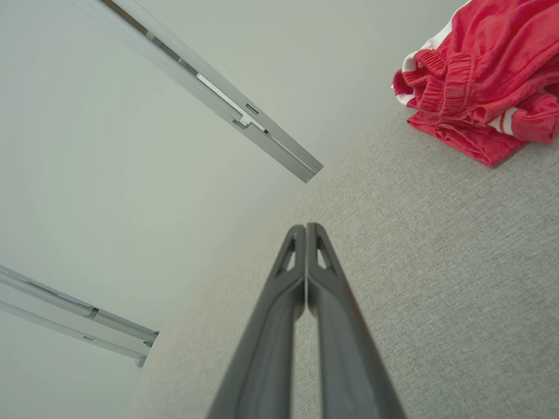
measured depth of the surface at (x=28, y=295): 109 centimetres
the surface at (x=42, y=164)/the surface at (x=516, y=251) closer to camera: the surface at (x=516, y=251)
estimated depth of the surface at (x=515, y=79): 18 centimetres
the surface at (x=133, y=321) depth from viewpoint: 123 centimetres
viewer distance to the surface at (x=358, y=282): 26 centimetres
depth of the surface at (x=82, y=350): 109 centimetres
